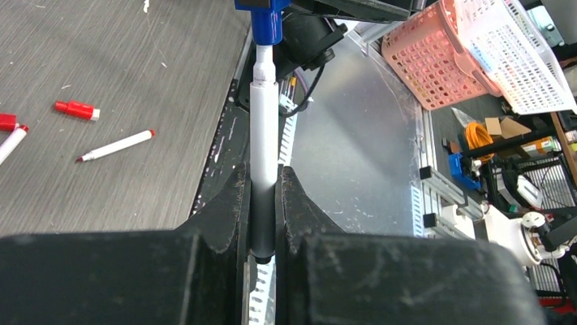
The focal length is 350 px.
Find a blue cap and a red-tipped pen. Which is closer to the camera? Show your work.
Blue cap: at (265, 20), depth ~ 10.3 cm
Red-tipped pen: at (116, 145), depth ~ 36.7 cm
Compare the depths: 10.3 < 36.7
Closer: blue cap
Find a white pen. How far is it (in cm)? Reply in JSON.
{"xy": [264, 130], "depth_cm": 11.2}
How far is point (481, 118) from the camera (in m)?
4.009
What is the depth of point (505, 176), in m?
3.470
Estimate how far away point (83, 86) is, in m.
0.372
